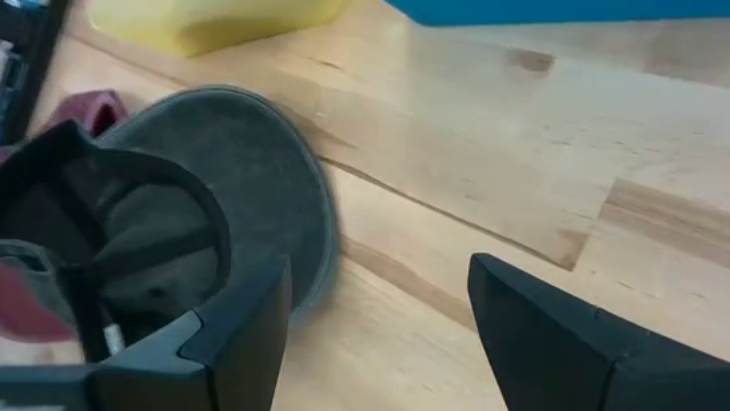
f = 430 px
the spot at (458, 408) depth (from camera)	7.9 in
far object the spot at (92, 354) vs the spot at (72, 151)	the spot at (72, 151)
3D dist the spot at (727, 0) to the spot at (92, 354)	14.0 in
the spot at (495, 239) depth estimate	8.0 in
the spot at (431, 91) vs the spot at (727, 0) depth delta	2.8 in
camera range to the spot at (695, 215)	6.6 in
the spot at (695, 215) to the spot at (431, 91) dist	5.0 in
